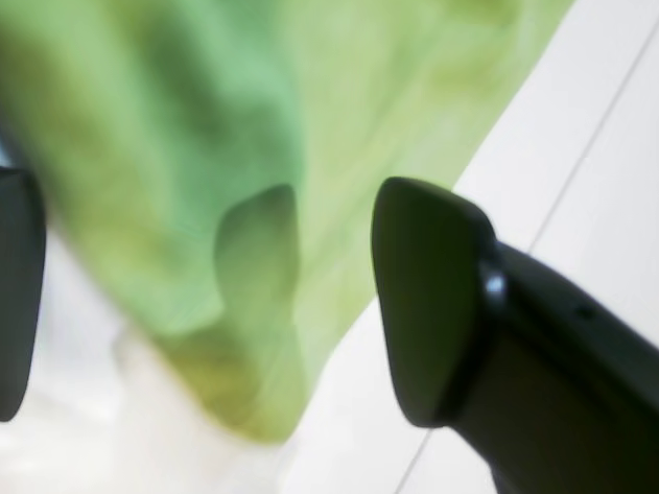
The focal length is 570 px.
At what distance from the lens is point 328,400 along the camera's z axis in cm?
14.2

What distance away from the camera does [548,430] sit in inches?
2.78

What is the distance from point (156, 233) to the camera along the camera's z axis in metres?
0.111

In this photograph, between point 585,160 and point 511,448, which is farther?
point 585,160

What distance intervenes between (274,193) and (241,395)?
1.81 inches

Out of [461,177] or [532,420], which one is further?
[461,177]

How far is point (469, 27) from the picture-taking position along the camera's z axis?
6.00 inches

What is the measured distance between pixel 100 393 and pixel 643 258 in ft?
0.570

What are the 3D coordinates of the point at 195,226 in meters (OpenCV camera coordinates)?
(-0.028, -0.004, 0.116)

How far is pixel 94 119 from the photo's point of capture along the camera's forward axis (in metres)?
0.101

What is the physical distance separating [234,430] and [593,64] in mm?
139

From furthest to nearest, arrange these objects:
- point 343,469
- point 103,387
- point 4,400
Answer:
point 343,469 > point 103,387 > point 4,400

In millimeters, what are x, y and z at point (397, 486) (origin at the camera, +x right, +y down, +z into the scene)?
(17, 65, 160)

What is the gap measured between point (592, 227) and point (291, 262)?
0.334ft

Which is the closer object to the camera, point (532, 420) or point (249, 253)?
point (532, 420)

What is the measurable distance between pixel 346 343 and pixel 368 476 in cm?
3.9

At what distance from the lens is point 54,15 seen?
95 mm

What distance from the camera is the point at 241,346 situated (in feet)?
0.413

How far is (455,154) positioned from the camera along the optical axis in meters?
0.155

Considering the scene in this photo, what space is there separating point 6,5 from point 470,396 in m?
0.097

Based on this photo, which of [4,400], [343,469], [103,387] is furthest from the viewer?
[343,469]

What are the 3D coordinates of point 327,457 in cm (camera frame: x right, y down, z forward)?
(-0.1, 5.3, 14.5)

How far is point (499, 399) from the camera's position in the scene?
0.078 m
